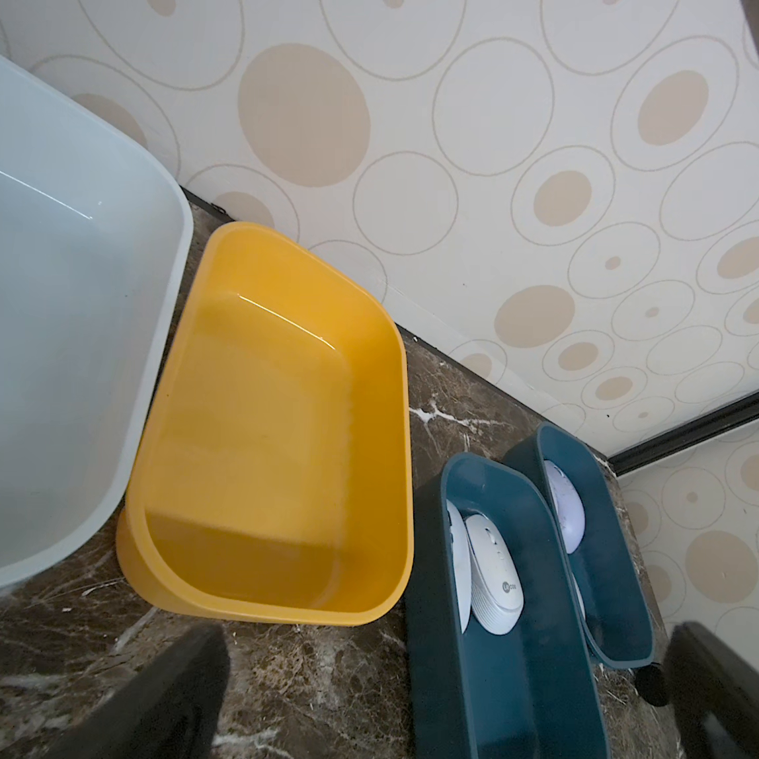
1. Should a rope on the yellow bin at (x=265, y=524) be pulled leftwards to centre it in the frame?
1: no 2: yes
1
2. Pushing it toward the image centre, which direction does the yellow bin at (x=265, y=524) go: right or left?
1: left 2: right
2
